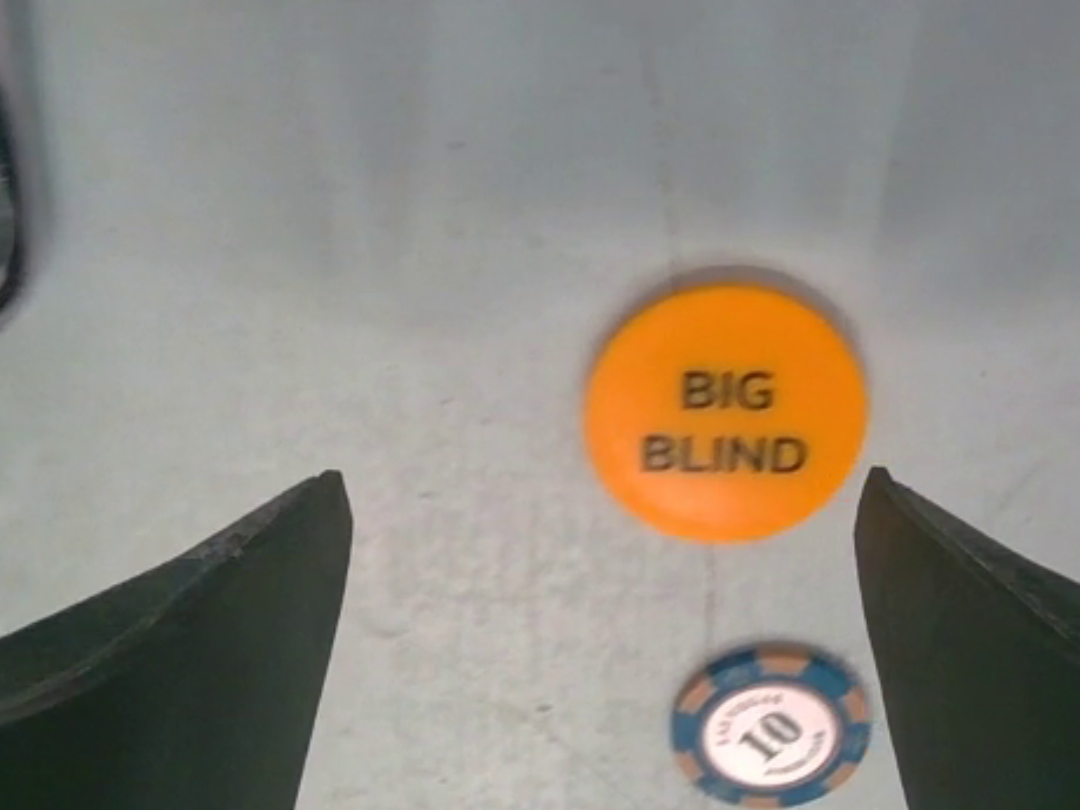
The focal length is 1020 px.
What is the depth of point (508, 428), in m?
0.180
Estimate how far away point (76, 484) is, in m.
0.187
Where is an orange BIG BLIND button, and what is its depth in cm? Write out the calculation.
Location: (729, 409)
Opposite edges: (585, 413), (867, 413)
Apparent size = 867 - 585 = 282 px
Real size ≈ 4.8 cm
Distance from the camera = focal length · real size / apparent size = 1020 · 4.8 / 282 = 17.4 cm
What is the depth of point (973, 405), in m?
0.176
